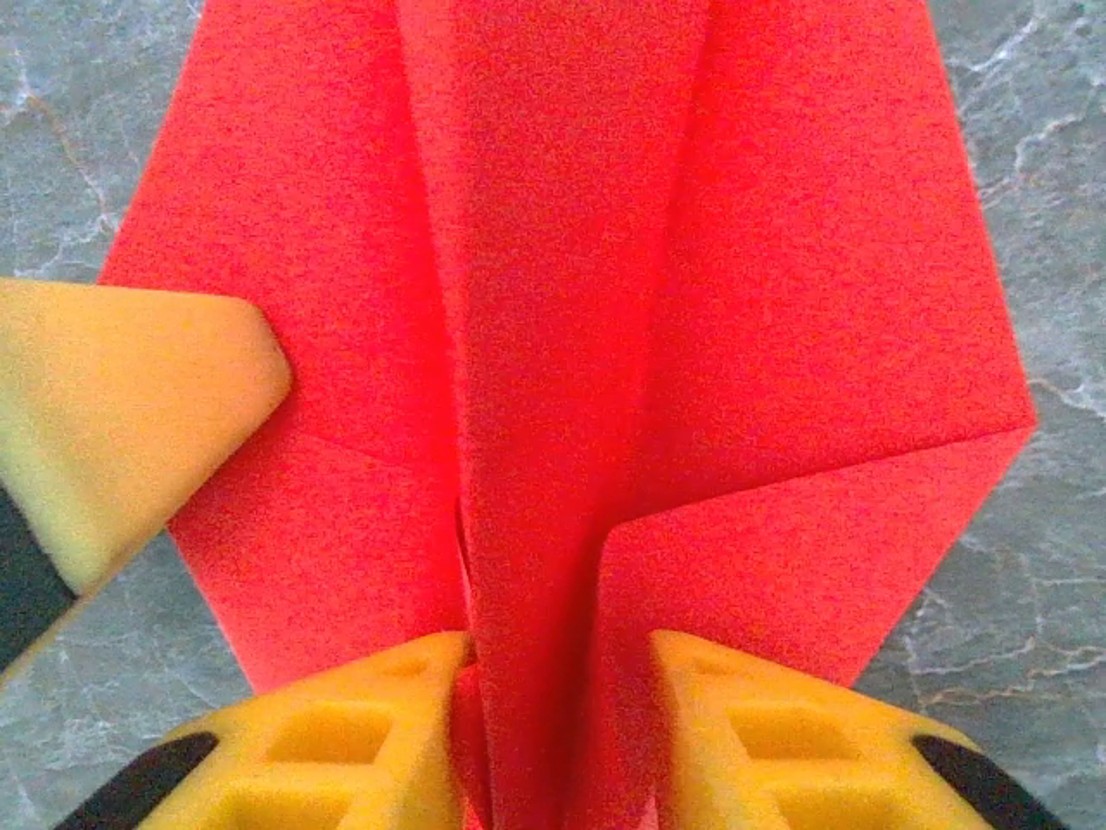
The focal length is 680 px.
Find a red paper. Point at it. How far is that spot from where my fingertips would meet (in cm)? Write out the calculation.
Where the fingertips would meet: pixel (562, 663), depth ≈ 9.3 cm
Red paper: pixel (666, 241), depth ≈ 8.5 cm
Ahead = object depth - fingertip depth = 8.5 - 9.3 = -0.8 cm
Right of the fingertips ≈ 1.3 cm
Down from the fingertips ≈ -5.6 cm
Straight-line distance = √(ahead² + right² + down²) = √((-0.8)² + 1.3² + (-5.6)²) = 5.8 cm
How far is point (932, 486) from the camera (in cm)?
8.2
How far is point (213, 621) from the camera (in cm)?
13.1
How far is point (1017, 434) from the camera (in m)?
0.08
